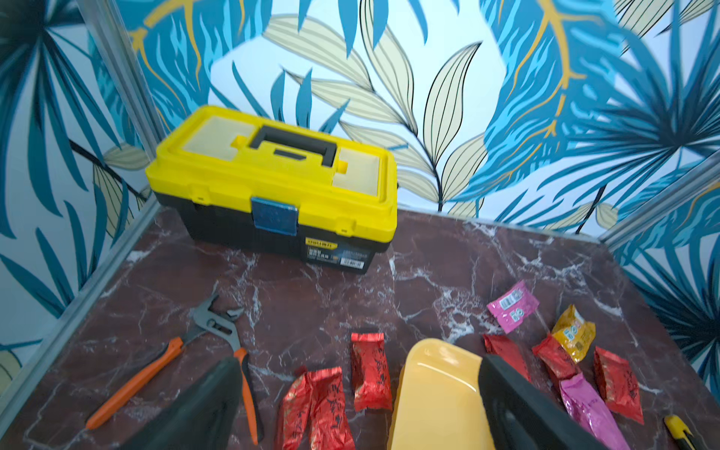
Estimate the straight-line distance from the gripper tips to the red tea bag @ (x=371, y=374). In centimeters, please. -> 27.3 centimeters
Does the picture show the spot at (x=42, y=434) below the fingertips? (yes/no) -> Yes
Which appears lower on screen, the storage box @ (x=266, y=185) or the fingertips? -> The fingertips
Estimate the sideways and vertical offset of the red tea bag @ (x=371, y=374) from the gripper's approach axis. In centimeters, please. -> Right: 1.6 centimeters, then down: 22.7 centimeters
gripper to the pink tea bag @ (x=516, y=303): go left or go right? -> Right
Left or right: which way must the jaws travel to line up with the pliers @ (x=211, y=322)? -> Left
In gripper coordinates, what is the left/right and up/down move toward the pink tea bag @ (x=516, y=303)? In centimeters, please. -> Right: 27.5 centimeters, then down: 22.8 centimeters
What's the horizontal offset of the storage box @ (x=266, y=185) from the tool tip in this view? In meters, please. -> Left: 0.118 meters
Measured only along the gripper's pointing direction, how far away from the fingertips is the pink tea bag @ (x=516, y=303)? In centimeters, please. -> 27.3 centimeters
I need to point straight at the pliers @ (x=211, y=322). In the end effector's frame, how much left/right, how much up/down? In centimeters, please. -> Left: 19.7 centimeters, then down: 17.3 centimeters
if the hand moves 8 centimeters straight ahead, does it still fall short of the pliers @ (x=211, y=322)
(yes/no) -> Yes
